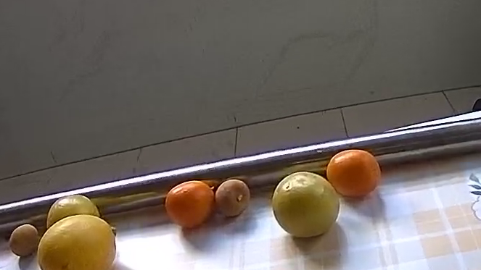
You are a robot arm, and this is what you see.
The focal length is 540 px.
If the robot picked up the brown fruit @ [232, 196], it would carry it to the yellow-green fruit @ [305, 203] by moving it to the right in the frame.
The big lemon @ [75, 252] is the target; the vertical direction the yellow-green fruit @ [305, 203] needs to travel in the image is down.
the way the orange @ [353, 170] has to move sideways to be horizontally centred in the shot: left.
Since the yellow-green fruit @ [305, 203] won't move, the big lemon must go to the right in the image to meet it.
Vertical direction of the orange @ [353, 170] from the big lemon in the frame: up
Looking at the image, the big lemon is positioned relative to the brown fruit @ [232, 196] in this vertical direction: down.
